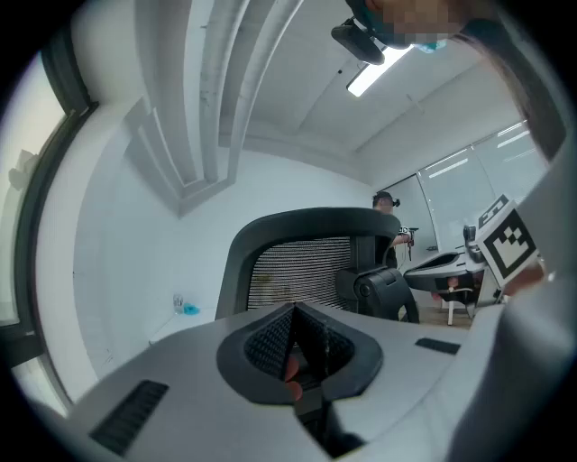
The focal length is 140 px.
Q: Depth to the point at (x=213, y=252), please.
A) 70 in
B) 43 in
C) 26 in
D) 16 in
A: B
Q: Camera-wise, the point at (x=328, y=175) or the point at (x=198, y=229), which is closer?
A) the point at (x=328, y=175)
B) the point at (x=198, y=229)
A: B
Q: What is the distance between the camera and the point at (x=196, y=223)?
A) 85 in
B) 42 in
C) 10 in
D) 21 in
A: B
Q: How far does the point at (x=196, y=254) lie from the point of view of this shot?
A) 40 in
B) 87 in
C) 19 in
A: A
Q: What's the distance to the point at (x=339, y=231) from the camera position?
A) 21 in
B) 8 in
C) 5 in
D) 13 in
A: C
